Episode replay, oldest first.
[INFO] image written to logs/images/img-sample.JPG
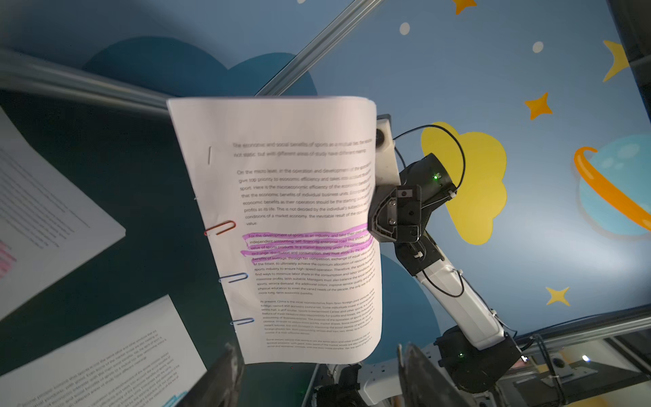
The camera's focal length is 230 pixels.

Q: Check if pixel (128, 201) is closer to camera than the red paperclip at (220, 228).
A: no
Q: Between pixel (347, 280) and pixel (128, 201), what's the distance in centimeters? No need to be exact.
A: roughly 41 cm
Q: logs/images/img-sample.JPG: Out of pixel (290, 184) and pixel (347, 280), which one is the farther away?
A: pixel (347, 280)
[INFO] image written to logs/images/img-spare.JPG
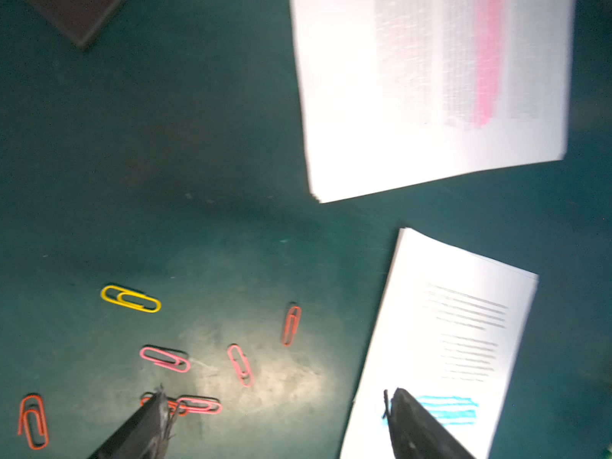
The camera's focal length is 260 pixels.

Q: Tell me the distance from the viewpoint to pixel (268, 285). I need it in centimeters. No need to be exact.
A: roughly 17 cm
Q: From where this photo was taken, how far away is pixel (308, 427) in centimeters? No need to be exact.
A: roughly 19 cm
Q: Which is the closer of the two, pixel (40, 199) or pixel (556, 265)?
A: pixel (40, 199)
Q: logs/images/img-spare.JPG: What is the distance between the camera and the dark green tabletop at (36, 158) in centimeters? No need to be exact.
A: roughly 11 cm
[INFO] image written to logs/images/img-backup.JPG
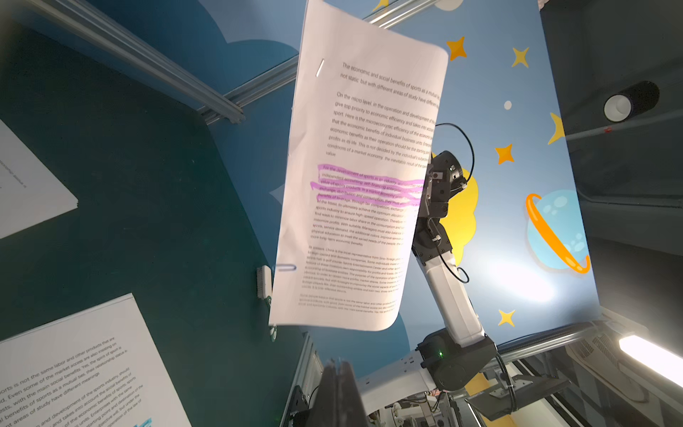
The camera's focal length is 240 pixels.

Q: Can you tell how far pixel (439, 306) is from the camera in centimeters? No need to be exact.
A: roughly 45 cm
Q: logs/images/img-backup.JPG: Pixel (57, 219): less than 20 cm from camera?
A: no
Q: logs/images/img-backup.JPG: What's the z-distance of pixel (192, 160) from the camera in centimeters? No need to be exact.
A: roughly 54 cm
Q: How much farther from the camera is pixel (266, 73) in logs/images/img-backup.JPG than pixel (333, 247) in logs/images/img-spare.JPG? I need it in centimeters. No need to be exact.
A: 46 cm
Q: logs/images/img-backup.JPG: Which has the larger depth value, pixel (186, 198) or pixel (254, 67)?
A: pixel (254, 67)
